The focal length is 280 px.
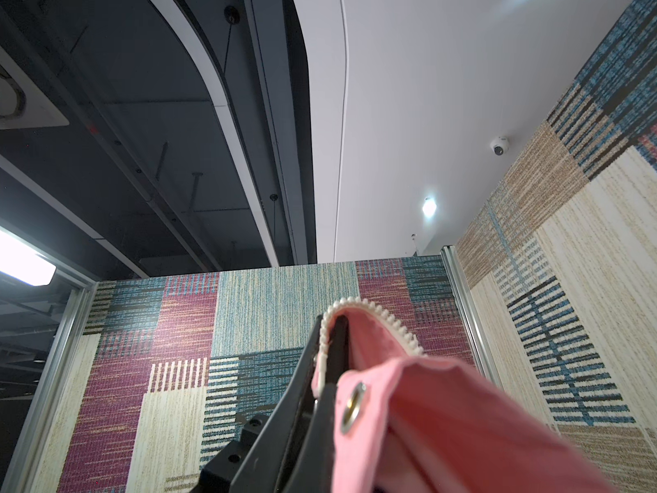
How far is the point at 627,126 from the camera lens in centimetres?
34.0

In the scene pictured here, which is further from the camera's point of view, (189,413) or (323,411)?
(189,413)

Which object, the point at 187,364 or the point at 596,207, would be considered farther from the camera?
the point at 187,364

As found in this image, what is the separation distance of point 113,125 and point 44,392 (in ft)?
8.14

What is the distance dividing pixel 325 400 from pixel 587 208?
51.8 cm

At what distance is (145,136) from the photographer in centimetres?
260.8

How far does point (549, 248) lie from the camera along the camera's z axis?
1.565ft

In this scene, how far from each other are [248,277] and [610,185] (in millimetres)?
779

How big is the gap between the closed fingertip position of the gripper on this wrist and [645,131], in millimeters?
486

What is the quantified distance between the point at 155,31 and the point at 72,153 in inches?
45.20

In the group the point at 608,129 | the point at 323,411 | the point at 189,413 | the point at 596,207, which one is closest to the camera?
the point at 323,411

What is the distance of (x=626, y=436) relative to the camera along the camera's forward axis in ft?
1.26

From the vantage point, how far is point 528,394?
0.57m

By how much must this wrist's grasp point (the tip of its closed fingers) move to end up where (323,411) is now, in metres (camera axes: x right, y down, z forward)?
(-0.004, -0.006, -0.017)

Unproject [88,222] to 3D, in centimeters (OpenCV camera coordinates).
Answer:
(-209.1, -19.5, 251.8)

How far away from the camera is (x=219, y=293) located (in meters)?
0.79

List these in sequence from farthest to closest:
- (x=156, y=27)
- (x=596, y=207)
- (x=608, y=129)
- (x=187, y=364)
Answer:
(x=156, y=27) > (x=187, y=364) > (x=596, y=207) > (x=608, y=129)

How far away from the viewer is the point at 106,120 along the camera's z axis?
2.15m

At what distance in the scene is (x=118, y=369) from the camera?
0.70m

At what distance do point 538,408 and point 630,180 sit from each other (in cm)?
43.6

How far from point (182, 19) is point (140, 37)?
113.1 centimetres

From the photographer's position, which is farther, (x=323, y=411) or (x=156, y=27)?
(x=156, y=27)

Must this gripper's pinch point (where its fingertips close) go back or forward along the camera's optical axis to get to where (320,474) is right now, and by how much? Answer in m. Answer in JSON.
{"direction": "back", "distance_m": 0.035}

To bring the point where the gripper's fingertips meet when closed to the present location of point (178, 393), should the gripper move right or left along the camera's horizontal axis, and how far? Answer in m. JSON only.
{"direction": "left", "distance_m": 0.354}

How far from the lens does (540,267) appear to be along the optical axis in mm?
502

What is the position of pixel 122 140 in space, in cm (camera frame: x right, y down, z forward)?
(-165.2, -80.1, 230.2)

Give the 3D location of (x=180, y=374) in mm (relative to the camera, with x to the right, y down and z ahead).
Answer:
(-358, 291, 693)
